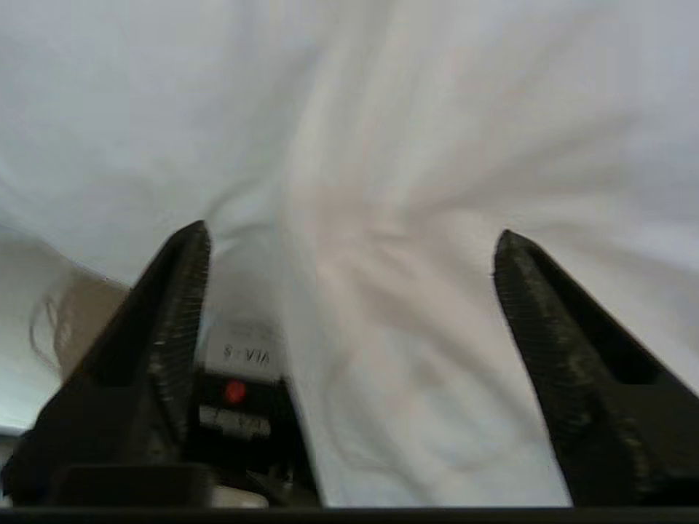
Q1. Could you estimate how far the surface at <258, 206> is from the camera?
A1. approximately 268mm

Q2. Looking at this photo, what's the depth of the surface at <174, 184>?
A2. approximately 271mm

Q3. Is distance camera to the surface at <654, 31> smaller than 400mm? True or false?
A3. true

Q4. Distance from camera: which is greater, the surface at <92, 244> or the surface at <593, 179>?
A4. the surface at <92, 244>

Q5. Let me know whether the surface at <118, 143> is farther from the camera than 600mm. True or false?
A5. false

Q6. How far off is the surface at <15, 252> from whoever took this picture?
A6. approximately 347mm

